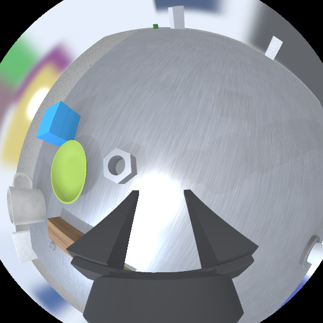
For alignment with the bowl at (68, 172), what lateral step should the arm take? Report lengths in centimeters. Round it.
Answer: 16 left
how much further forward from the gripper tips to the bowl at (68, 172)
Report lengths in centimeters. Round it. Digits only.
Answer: 4
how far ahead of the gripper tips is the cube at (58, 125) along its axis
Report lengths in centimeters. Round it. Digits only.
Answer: 4
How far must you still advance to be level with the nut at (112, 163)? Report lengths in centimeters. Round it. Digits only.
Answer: 3
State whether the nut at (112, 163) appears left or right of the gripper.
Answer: left
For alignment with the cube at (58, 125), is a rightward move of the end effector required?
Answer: no
